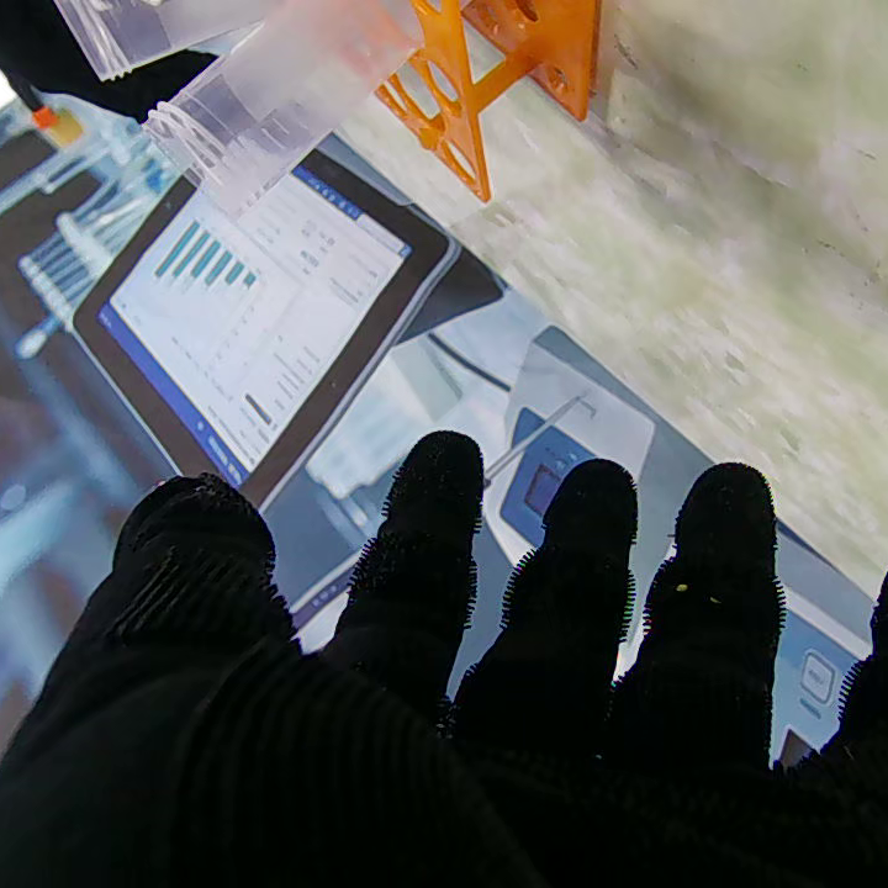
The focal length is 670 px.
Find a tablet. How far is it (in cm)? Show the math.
Location: (239, 318)
Edges: (152, 434), (351, 174)
Size in pixels = sqrt((351 - 152)^2 + (434 - 174)^2) = 327 px
Actual size ≈ 37.9 cm
Depth = focal length * actual size / size in pixels = 670 * 37.9 / 327 = 77.7 cm
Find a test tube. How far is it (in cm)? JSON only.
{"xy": [354, 51], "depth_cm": 18.1}
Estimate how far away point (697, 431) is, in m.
0.425
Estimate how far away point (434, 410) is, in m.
0.673
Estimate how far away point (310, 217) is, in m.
0.801
